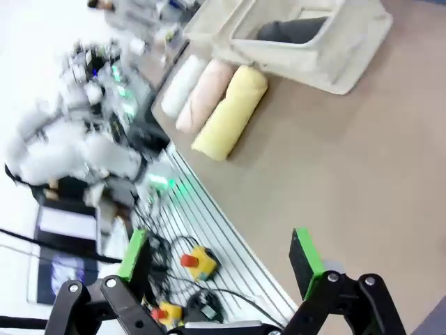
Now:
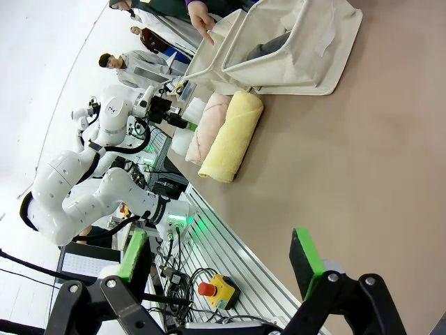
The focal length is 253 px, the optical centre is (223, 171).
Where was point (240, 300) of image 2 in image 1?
[220, 273]
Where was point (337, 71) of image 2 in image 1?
[355, 73]
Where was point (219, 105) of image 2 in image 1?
[220, 74]
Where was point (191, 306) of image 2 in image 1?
[169, 273]
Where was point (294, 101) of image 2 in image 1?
[302, 90]
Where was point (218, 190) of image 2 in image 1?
[208, 163]
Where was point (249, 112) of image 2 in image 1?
[252, 92]
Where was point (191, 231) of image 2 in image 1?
[171, 194]
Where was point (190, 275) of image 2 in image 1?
[170, 241]
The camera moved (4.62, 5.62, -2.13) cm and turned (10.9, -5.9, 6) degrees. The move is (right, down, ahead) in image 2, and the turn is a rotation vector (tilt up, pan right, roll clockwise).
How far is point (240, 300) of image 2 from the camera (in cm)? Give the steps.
In image 1: (220, 273)
Lens distortion: too large to triangulate
Depth ≈ 63.2 cm
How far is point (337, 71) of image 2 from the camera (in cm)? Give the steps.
In image 1: (355, 73)
Lens distortion: too large to triangulate
Depth ≈ 39.6 cm
